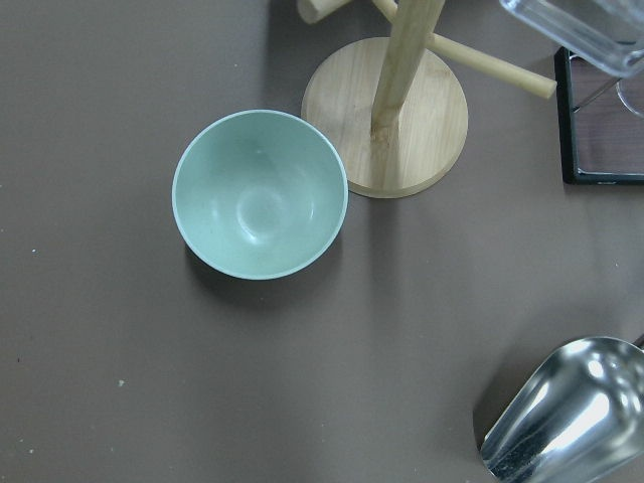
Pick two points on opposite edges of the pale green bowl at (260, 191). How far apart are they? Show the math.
Physical span: about 13.5 cm
Opposite edges: (172, 194), (347, 194)
Span in the image = 347 - 172 = 175 px
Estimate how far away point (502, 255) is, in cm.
41.1
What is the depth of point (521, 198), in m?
0.421
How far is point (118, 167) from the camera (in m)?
0.420
